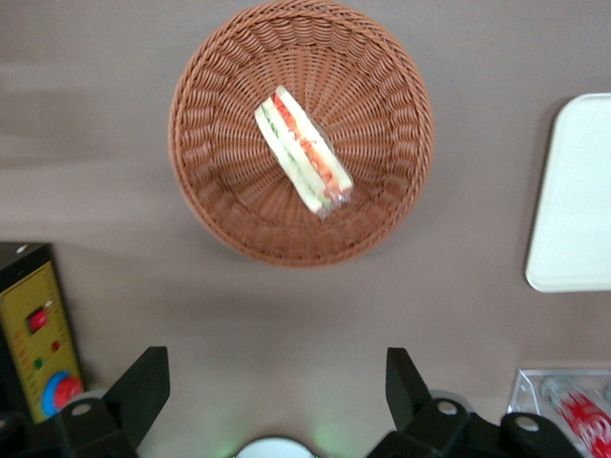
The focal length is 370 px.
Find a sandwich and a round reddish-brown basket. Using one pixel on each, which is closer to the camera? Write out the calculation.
Sandwich: at (304, 154), depth ≈ 37.4 cm
Round reddish-brown basket: at (221, 182), depth ≈ 46.7 cm
Depths: 37.4 < 46.7
Closer to the camera: sandwich
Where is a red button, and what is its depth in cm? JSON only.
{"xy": [55, 346], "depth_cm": 51.5}
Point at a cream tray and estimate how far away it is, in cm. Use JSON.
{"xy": [578, 191], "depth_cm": 48.4}
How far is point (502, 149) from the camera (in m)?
0.466
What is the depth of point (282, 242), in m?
0.475
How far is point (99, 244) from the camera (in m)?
0.511
